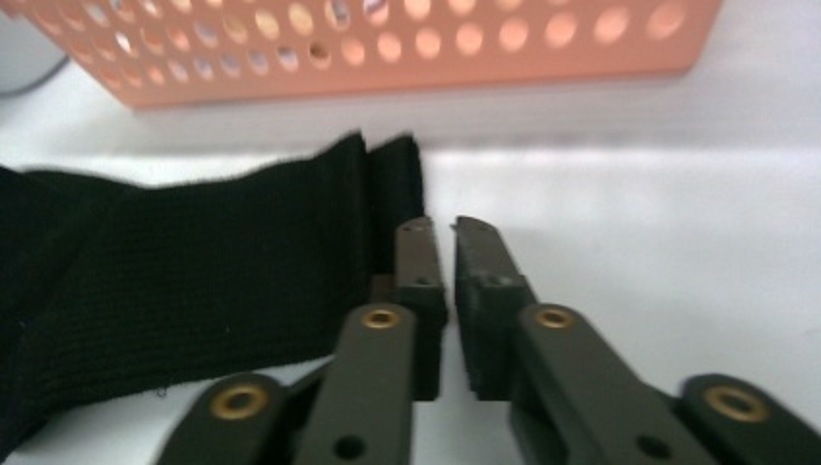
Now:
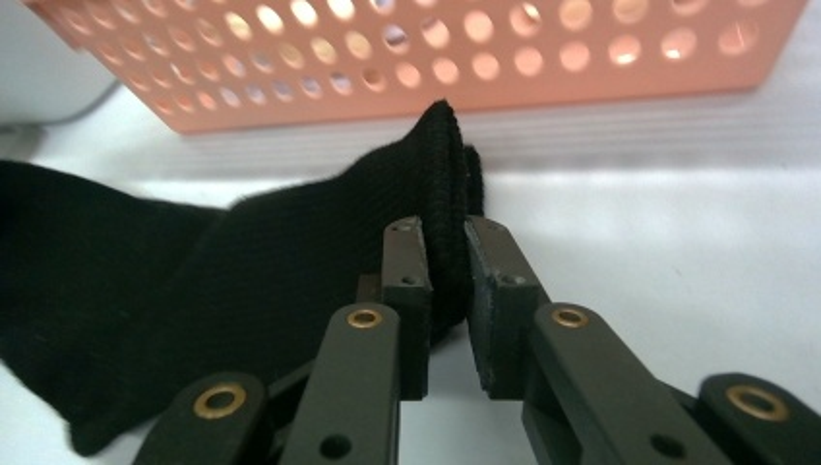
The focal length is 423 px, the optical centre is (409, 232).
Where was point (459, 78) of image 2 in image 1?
[403, 56]
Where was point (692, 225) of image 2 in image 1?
[616, 204]
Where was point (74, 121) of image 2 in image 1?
[25, 93]
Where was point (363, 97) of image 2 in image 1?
[309, 74]
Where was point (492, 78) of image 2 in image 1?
[434, 57]
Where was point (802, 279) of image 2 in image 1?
[709, 256]
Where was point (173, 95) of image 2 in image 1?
[119, 68]
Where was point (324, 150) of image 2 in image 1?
[273, 126]
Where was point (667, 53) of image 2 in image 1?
[602, 32]
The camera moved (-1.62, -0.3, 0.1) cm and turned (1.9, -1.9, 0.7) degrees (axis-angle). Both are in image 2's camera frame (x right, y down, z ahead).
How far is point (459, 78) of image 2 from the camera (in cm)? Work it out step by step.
Same point in image 1: (403, 56)
Lens distortion: small
Corrected for the turn = (403, 56) rotated by (-1.9, 1.9, -0.7) degrees = (415, 72)
Parallax in x = 415 - 459 = -44 px
Pixels from centre = 415 - 409 = 6 px
Depth = (focal length * move right - pixels from centre * move ahead) / parallax = (423 * (-1.62) - 6 * 0.1) / (-44) = (-685.26 - 0.6) / (-44) = -685.86 / (-44) = 15.6 cm
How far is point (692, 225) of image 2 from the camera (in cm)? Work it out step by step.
Same point in image 1: (616, 204)
Lens distortion: small
Corrected for the turn = (616, 204) rotated by (-1.9, 1.9, -0.7) degrees = (633, 215)
Parallax in x = 633 - 692 = -59 px
Pixels from centre = 633 - 409 = 224 px
Depth = (focal length * move right - pixels from centre * move ahead) / parallax = (423 * (-1.62) - 224 * 0.1) / (-59) = (-685.26 - 22.4) / (-59) = -707.66 / (-59) = 12.0 cm
